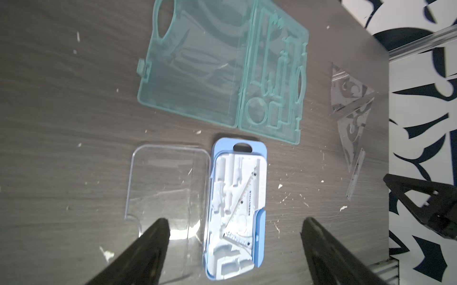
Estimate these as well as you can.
With respect to the gripper tips, the lateral displacement of the case lid at (169, 179) is 8.7 cm to the left.
The distance from the camera to the case lid at (169, 179) is 22.5 cm.
